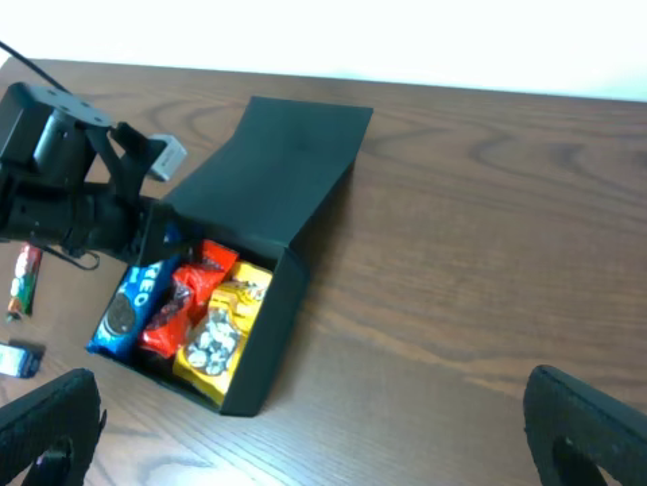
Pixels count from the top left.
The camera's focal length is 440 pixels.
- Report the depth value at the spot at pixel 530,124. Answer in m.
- 0.524 metres.
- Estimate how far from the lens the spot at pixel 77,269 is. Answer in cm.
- 65.2 centimetres.
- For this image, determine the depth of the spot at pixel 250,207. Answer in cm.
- 51.5 centimetres.
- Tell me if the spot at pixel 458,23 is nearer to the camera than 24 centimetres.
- No.
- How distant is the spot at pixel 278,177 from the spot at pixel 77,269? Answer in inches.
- 14.0 inches.
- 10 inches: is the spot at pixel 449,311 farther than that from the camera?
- Yes.
